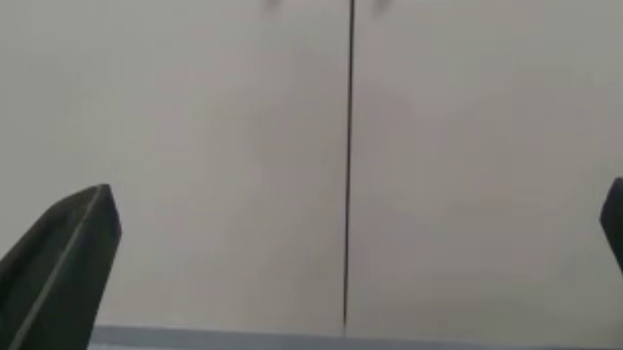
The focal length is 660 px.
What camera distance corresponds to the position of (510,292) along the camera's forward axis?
2.263 feet

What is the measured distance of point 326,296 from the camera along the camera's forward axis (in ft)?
2.331

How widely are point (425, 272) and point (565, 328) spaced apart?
0.604 ft

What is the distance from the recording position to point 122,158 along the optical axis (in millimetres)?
602

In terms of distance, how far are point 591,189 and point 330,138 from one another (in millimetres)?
242

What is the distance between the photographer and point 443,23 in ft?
1.657

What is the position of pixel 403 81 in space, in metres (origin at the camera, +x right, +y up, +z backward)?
(0.074, 0.074, -0.539)

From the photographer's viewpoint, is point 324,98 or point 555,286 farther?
point 555,286

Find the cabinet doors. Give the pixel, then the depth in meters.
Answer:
[176,104], 0.563 meters

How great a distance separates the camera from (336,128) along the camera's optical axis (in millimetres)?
571

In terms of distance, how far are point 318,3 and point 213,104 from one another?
0.413ft

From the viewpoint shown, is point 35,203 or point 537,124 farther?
point 35,203

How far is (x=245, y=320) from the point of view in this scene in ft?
2.432

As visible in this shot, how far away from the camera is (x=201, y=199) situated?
628 millimetres

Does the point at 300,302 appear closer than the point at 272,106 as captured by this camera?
No

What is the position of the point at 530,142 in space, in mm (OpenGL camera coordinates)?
(188, 27, -569)

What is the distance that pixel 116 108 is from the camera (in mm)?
569

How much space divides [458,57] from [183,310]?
16.22 inches
